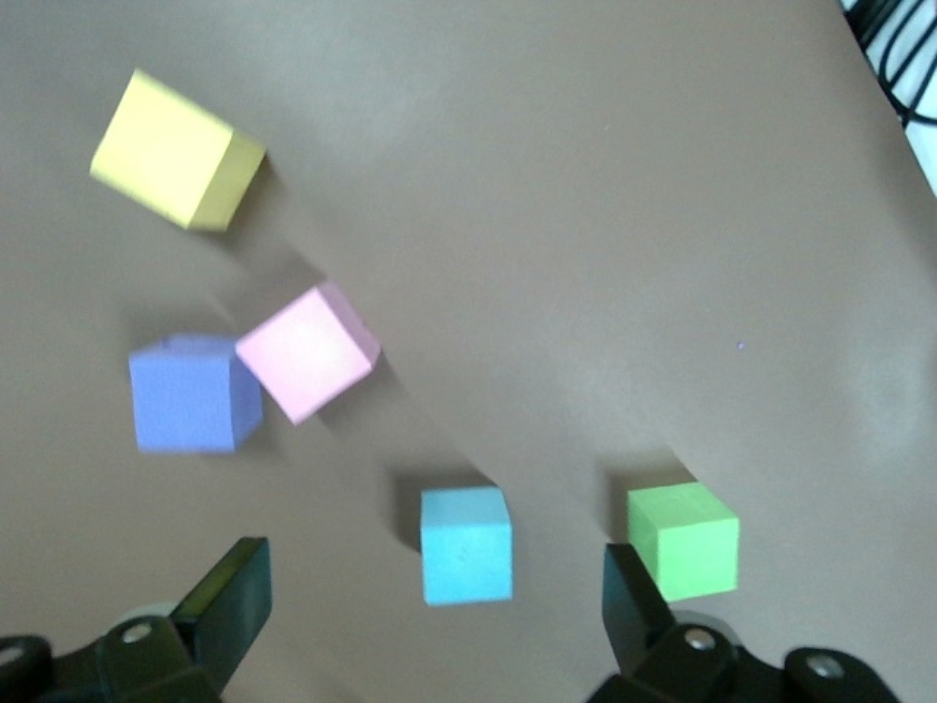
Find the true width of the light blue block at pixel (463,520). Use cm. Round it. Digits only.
6
